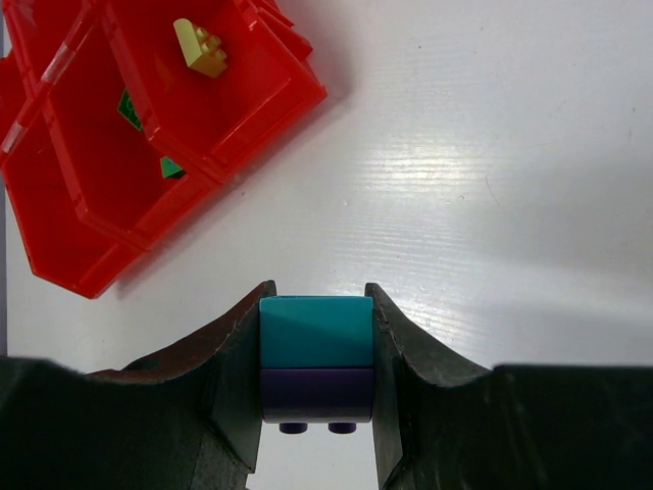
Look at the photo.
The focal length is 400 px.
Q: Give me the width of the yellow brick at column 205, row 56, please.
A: ~3.4 cm.
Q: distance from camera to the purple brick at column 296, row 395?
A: ~11.1 cm.
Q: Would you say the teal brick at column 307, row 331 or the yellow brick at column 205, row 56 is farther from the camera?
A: The yellow brick.
